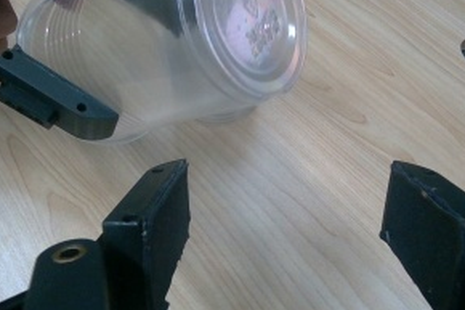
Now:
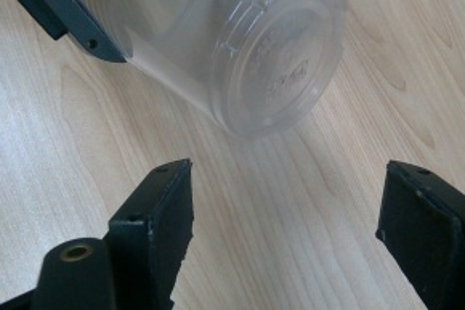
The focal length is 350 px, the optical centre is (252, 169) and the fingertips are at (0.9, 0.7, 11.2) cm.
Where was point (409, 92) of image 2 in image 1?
[371, 122]
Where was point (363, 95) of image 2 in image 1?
[330, 138]
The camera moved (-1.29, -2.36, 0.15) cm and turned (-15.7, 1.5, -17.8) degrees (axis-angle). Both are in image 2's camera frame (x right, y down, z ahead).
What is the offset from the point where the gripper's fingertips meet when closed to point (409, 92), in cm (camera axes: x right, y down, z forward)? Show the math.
In image 1: (371, 122)
Lens distortion: small
Without the rotation = (371, 122) rotated by (15.7, -1.5, 17.8) degrees = (392, 62)
Disparity in y = 62 - 92 = -30 px
Pixels from centre = 62 - 169 = -107 px
Depth = (focal length * move down - pixels from centre * move ahead) / disparity = (350 * (-2.36) - (-107) * 0.15) / (-30) = (-826 - (-16.05)) / (-30) = -809.95 / (-30) = 27.0 cm
Right of the camera = (x - centre x) * depth / focal length = (409 - 252) * 27.0 / 350 = 12.1 cm
Down from the camera = (y - centre y) * depth / focal length = (92 - 169) * 27.0 / 350 = -5.9 cm
Offset = (right, down, depth) - fingertips = (12.1, -5.9, 27.0) - (0.9, 0.7, 11.2) = (11.2, -6.6, 15.8) cm
If I closed now, would that point be between the fingertips? no
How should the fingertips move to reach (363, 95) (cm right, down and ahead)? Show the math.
In image 1: (330, 138)
Lens distortion: small
Without the rotation = (330, 138) rotated by (15.7, -1.5, 17.8) degrees = (346, 65)
Disparity in y = 65 - 95 = -30 px
Pixels from centre = 65 - 169 = -104 px
Depth = (focal length * move down - pixels from centre * move ahead) / disparity = (350 * (-2.36) - (-104) * 0.15) / (-30) = (-826 - (-15.6)) / (-30) = -810.4 / (-30) = 27.0 cm
Right of the camera = (x - centre x) * depth / focal length = (363 - 252) * 27.0 / 350 = 8.6 cm
Down from the camera = (y - centre y) * depth / focal length = (95 - 169) * 27.0 / 350 = -5.7 cm
Offset = (right, down, depth) - fingertips = (8.6, -5.7, 27.0) - (0.9, 0.7, 11.2) = (7.7, -6.4, 15.8) cm
If I closed now, would that point be between the fingertips? no
